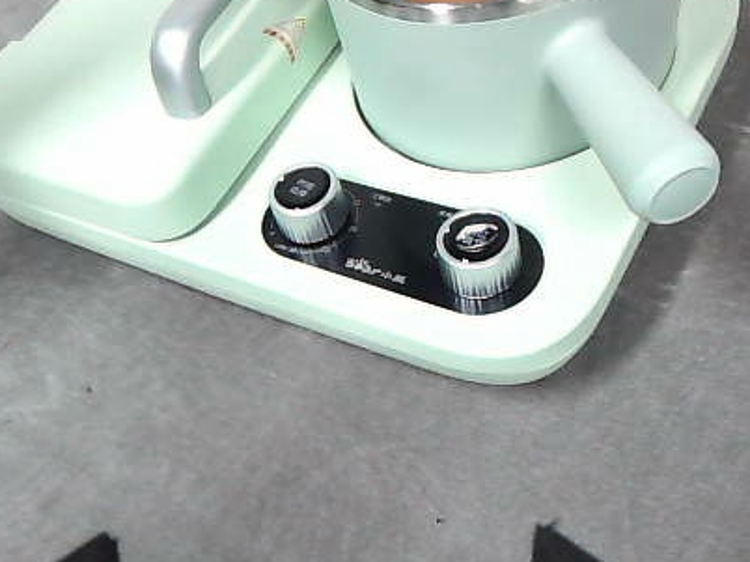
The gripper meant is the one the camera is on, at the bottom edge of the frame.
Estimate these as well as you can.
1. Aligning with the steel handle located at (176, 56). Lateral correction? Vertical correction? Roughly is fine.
6 centimeters to the left / 6 centimeters up
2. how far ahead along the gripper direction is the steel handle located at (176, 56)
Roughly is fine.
30 centimeters
